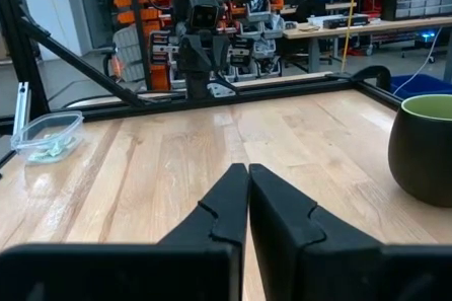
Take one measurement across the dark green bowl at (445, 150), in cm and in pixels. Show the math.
Real size ≈ 12.2 cm
Edge pixels: (443, 206), (448, 96)
Size in the image = √((448 − 443)² + (206 − 96)²) = 110 px
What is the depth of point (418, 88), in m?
2.51
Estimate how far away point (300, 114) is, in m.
0.66
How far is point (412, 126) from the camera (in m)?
0.34
